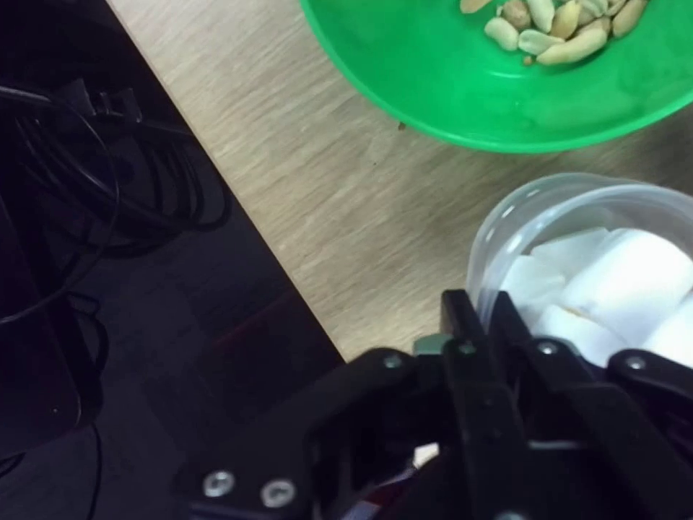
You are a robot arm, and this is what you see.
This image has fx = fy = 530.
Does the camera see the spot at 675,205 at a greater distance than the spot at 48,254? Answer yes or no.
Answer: No.
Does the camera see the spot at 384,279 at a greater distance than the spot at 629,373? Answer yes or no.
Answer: Yes.
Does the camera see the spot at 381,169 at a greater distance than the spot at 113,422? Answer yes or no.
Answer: No.
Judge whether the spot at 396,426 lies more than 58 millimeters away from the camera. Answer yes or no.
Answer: Yes.
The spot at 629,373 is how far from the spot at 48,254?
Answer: 260 millimeters.
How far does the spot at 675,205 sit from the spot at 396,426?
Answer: 111 millimeters.
